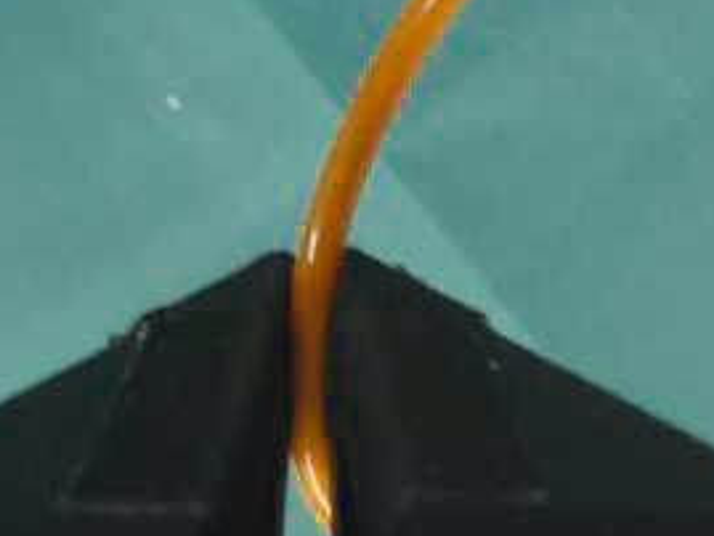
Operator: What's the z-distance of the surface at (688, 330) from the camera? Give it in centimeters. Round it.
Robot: 31 centimeters.
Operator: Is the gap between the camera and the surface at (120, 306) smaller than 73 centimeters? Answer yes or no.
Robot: Yes.
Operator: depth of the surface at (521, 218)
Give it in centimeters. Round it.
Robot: 30 centimeters.
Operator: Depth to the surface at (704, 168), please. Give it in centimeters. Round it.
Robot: 29 centimeters.
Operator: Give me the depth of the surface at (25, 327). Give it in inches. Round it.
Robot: 13 inches.
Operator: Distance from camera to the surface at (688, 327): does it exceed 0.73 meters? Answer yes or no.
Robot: No.
